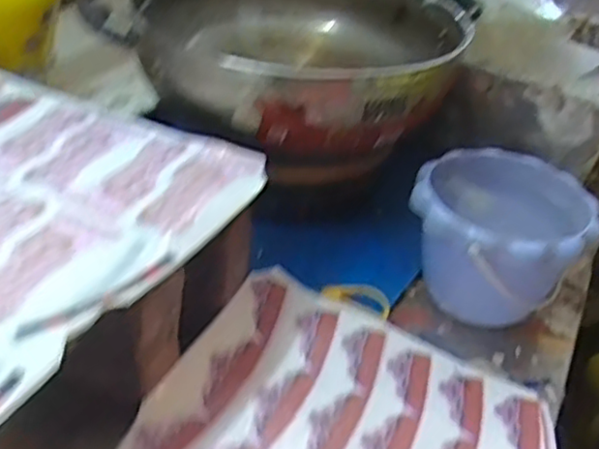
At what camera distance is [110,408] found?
0.53 metres

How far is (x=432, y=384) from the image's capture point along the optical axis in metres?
0.57

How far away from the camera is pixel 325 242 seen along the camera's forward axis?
28.74 inches

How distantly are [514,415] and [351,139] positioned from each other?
26.6 cm

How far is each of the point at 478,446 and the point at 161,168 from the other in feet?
1.06

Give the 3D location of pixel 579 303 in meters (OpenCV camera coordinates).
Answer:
(0.278, 0.078, 0.681)

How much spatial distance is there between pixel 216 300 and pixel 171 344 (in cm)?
5.4

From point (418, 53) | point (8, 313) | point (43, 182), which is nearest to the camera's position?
point (8, 313)

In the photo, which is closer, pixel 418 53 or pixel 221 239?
pixel 221 239

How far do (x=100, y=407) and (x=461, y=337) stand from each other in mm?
313

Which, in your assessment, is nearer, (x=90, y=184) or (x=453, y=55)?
(x=90, y=184)

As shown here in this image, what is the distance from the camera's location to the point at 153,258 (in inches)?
17.82

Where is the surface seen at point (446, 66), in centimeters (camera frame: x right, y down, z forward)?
(13.1, -14.1, 61.4)

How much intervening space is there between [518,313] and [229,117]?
301 mm

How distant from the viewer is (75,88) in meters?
0.90

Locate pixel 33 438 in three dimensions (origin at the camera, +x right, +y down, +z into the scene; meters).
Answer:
(-0.181, 0.146, 0.476)

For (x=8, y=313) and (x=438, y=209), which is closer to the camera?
(x=8, y=313)

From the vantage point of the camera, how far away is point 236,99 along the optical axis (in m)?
0.58

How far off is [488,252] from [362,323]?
128 millimetres

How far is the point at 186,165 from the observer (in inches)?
21.07

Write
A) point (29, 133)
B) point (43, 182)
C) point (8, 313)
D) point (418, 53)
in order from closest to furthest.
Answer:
1. point (8, 313)
2. point (43, 182)
3. point (29, 133)
4. point (418, 53)

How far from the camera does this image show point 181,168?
1.745 feet

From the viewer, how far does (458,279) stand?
0.59 meters
